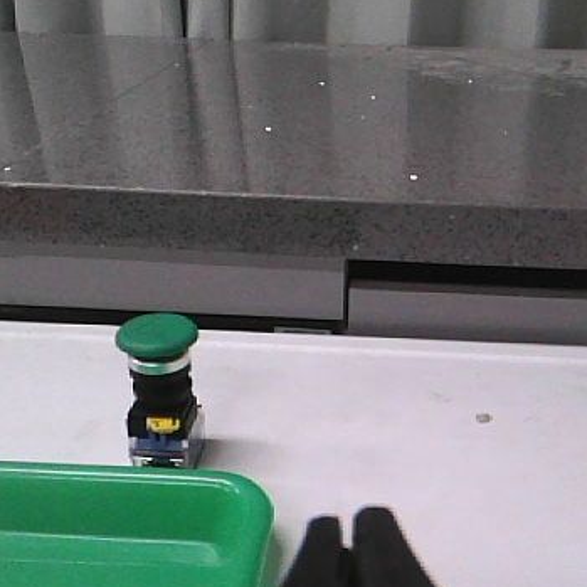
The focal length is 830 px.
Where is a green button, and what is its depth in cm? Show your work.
Position in the image: (152, 335)
Edge pixels: (116, 336), (197, 336)
Apparent span = 197 - 116 = 81 px
Actual span ≈ 3.7 cm
Distance = focal length · actual span / apparent span = 830 · 3.7 / 81 = 37.9 cm
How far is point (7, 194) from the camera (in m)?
0.515
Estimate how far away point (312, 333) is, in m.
0.557
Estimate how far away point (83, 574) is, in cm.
35.5
